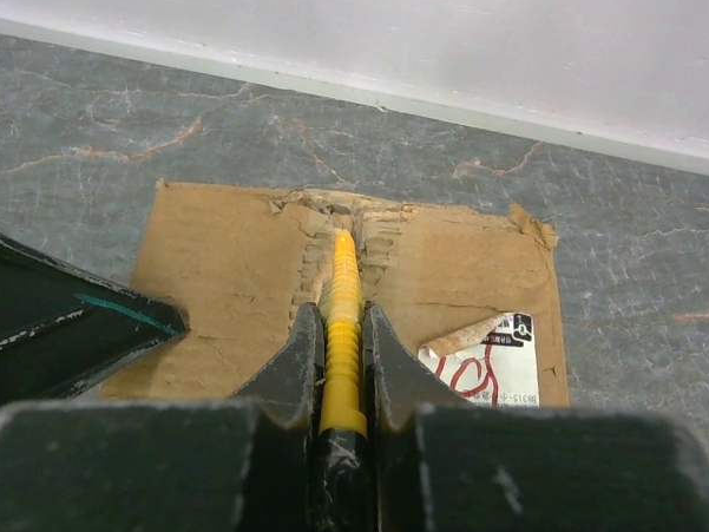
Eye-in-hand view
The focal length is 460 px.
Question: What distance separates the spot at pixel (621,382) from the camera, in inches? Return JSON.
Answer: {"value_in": 15.3}

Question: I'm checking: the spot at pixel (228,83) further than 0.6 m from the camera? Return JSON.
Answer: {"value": false}

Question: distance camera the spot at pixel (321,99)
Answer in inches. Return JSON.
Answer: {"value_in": 18.4}

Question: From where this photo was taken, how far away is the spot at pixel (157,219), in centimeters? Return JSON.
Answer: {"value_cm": 20.2}

